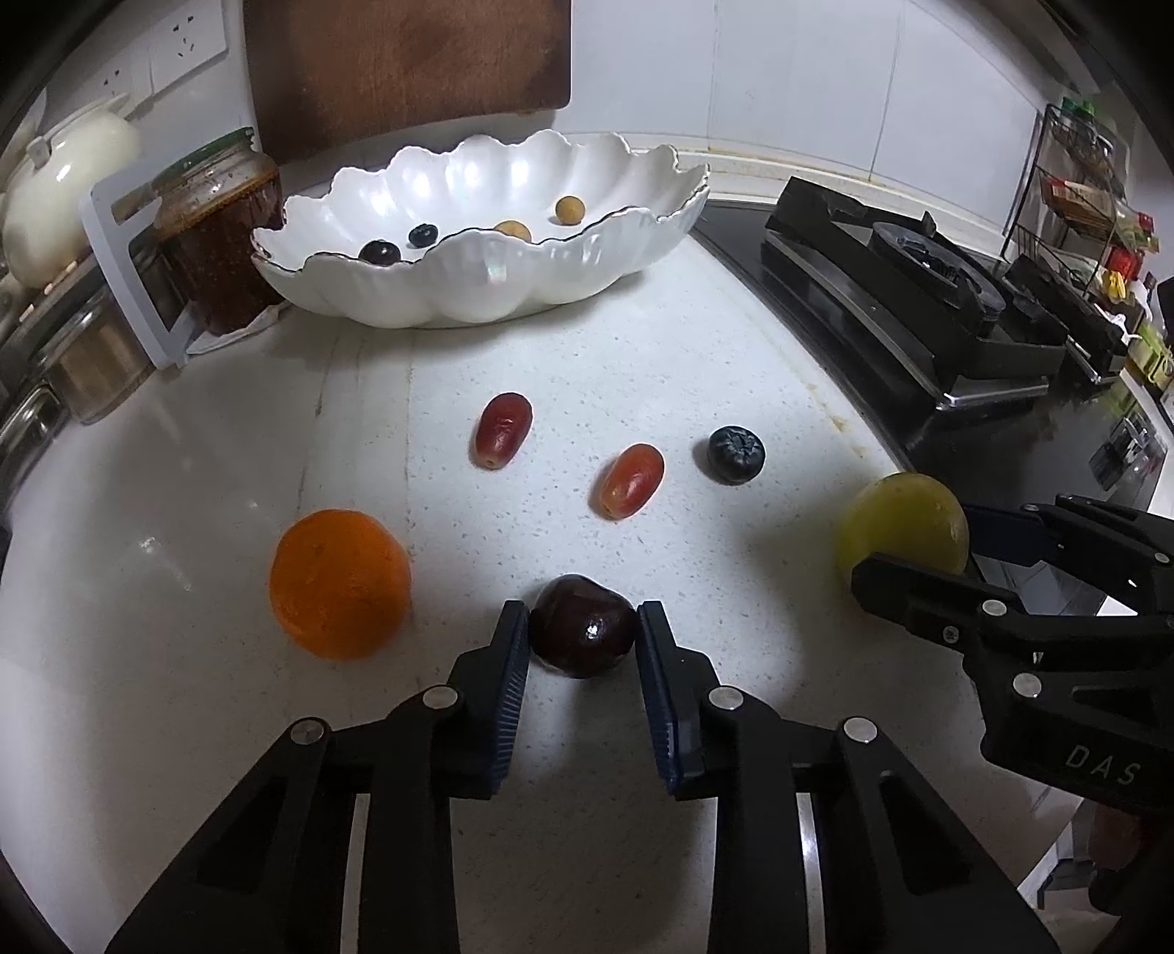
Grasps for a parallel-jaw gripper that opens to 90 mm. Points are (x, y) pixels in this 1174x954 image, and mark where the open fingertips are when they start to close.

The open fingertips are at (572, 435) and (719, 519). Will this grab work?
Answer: Yes

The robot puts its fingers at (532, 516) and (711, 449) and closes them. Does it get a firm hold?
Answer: No

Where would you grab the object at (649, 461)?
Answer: [[584, 465], [681, 511]]

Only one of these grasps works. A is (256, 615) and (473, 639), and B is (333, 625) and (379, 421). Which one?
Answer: A

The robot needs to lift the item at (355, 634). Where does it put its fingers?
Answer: [[293, 677], [422, 525]]

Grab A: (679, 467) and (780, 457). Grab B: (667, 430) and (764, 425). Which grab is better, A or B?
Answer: A

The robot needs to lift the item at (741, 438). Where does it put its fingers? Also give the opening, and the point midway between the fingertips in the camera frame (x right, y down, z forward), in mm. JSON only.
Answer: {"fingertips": [[680, 440], [785, 484]], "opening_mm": 44, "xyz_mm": [58, -14, 166]}

